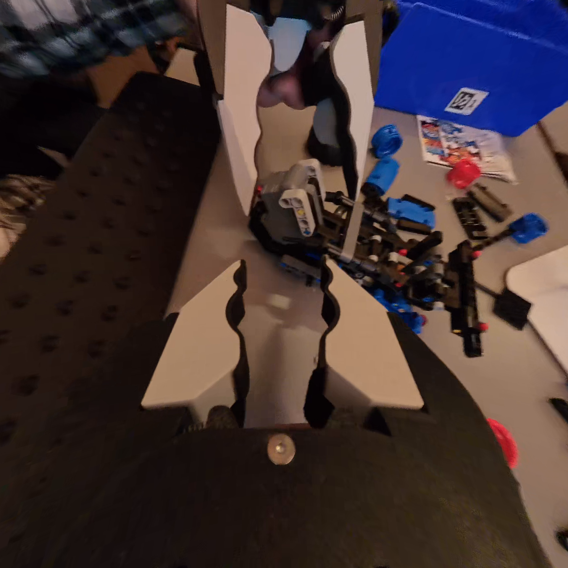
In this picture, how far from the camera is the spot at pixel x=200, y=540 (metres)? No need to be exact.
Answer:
0.04 metres
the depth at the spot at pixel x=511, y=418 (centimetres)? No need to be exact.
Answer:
20 centimetres
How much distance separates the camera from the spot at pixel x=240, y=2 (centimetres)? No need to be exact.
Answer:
12 centimetres
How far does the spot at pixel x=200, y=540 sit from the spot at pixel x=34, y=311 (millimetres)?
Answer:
171 millimetres
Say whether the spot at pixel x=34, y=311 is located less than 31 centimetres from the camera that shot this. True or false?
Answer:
true
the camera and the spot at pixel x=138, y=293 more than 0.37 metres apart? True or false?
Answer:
false
